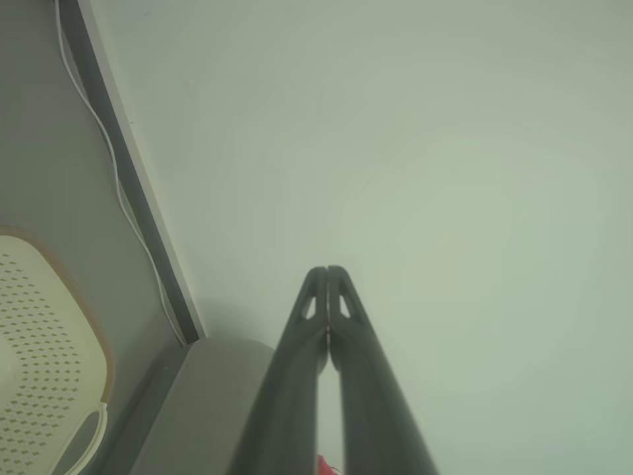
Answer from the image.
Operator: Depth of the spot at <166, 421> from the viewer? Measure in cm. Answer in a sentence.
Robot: The range from the camera to the spot at <166, 421> is 62.6 centimeters.
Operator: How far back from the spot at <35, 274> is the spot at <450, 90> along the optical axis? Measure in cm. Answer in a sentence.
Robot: The depth of the spot at <450, 90> minus the depth of the spot at <35, 274> comes out to 20.2 centimeters.
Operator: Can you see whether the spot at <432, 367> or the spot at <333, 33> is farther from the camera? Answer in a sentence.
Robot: When the spot at <432, 367> and the spot at <333, 33> are compared by camera distance, the farther is the spot at <432, 367>.
